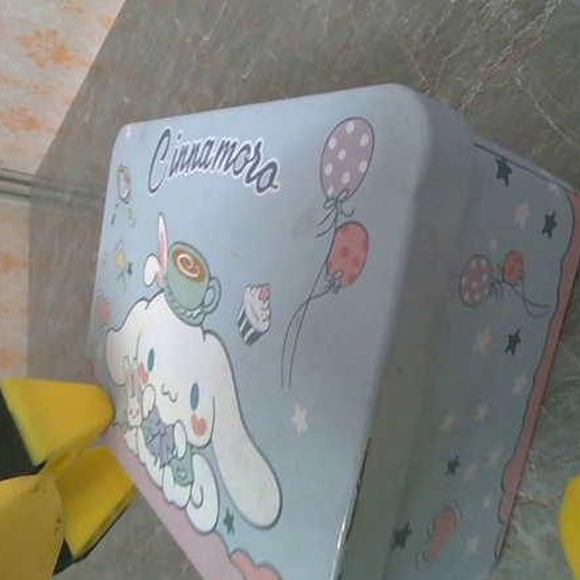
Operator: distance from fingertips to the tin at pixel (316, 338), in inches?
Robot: Approximately 1.3 in.
